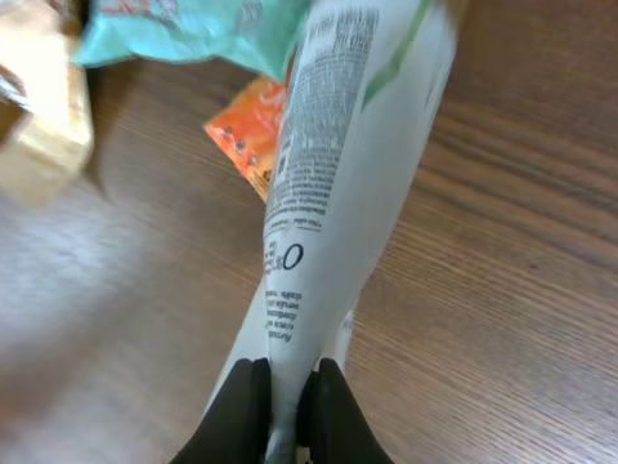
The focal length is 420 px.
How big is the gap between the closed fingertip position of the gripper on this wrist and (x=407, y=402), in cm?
11.1

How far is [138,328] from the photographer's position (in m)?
0.230

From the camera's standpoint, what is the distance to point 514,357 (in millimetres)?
170

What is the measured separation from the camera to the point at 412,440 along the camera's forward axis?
0.186 meters

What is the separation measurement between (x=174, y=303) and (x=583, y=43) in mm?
212

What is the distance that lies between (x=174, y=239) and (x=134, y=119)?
6.9cm

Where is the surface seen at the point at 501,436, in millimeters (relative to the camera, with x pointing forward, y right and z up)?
(174, 78, -83)

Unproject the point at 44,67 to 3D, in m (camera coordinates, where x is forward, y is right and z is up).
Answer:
(0.205, -0.137, 0.085)

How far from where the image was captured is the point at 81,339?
0.804ft

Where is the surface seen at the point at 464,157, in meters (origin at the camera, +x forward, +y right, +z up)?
(0.171, 0.061, 0.030)

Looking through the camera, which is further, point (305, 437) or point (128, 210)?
point (128, 210)

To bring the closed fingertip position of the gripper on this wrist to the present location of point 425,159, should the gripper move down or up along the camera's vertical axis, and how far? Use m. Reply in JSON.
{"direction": "up", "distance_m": 0.065}

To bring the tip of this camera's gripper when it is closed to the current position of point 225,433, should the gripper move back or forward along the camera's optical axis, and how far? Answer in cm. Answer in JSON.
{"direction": "back", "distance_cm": 3.4}

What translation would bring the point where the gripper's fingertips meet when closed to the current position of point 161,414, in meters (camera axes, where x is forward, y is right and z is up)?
(0.135, -0.076, -0.068)

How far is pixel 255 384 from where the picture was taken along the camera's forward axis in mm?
77

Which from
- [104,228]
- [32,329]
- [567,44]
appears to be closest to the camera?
[567,44]

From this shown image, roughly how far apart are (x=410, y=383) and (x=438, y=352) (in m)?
0.019

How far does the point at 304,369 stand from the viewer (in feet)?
0.277

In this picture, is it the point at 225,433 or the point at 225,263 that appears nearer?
the point at 225,433

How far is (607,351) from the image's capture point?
160 mm

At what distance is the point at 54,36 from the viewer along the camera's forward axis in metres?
0.195

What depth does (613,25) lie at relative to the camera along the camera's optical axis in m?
0.152

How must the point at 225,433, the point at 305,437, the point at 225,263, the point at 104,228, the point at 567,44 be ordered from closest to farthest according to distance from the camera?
the point at 225,433
the point at 305,437
the point at 567,44
the point at 225,263
the point at 104,228

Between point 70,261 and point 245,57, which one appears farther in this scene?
point 70,261

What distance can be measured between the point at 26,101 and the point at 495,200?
244 mm

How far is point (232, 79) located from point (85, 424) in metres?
0.225

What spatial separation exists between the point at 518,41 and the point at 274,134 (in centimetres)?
9.8
